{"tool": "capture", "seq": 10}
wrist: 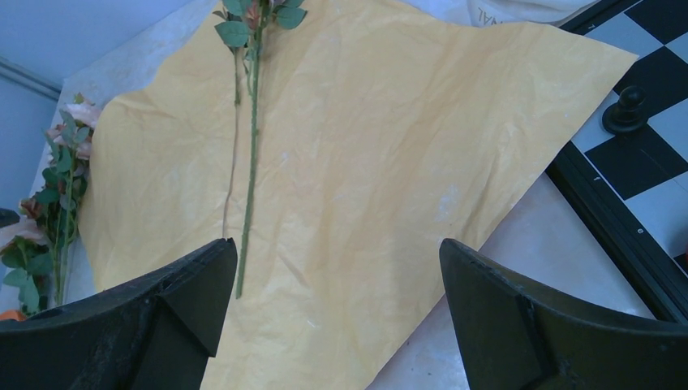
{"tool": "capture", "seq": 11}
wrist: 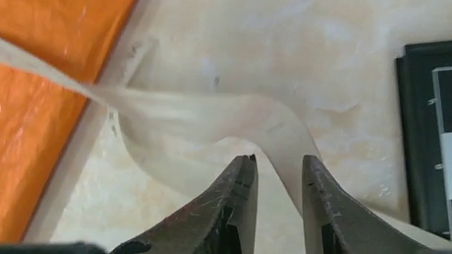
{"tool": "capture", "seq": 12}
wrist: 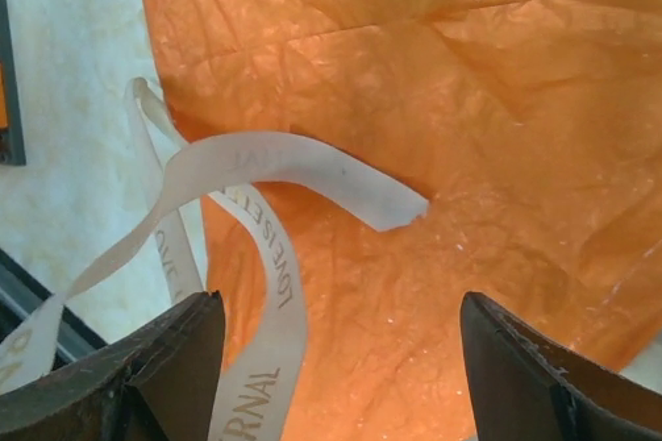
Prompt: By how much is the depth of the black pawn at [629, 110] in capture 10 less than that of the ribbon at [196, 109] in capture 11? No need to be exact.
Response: 98 mm

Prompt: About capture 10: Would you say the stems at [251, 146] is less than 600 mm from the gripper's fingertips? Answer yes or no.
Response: yes

